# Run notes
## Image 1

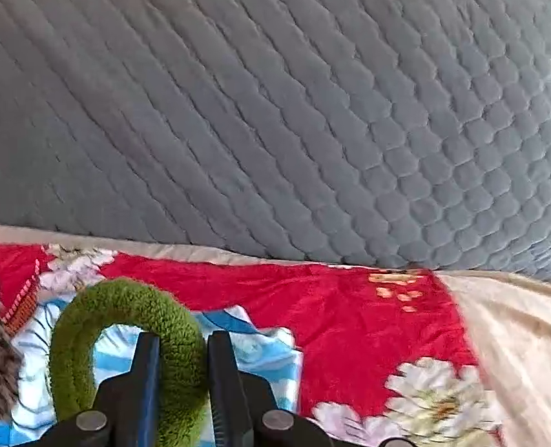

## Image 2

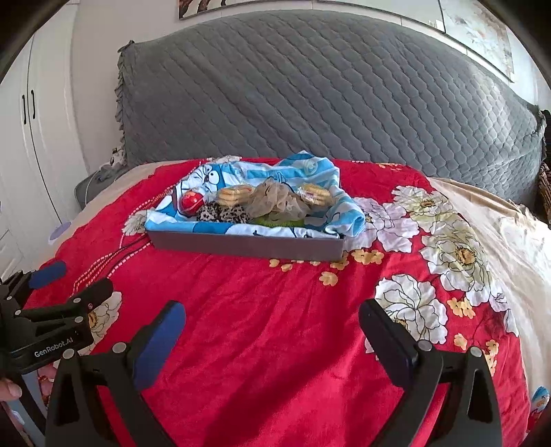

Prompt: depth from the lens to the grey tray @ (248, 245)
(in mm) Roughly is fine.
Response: 273 mm

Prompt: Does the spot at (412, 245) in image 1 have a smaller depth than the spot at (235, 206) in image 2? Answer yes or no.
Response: no

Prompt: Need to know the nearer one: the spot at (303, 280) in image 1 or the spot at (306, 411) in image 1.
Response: the spot at (306, 411) in image 1

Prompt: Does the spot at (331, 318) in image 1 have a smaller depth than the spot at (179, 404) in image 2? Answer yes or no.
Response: no

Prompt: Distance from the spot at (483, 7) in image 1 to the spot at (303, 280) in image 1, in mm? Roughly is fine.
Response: 520 mm

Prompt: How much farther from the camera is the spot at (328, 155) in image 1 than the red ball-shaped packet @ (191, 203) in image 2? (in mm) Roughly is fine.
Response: 239 mm

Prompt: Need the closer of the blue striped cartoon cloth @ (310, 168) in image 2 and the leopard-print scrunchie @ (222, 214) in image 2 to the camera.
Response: the leopard-print scrunchie

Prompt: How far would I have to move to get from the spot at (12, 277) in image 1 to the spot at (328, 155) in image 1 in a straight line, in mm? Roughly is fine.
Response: 496 mm

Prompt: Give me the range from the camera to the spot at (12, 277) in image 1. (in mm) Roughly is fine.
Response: 463 mm

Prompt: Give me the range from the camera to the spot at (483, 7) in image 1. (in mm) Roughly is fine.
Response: 501 mm

